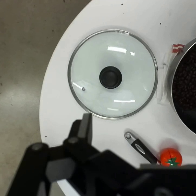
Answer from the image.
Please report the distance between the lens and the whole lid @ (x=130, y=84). 21.7 inches
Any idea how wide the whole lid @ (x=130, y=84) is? 9.8 inches
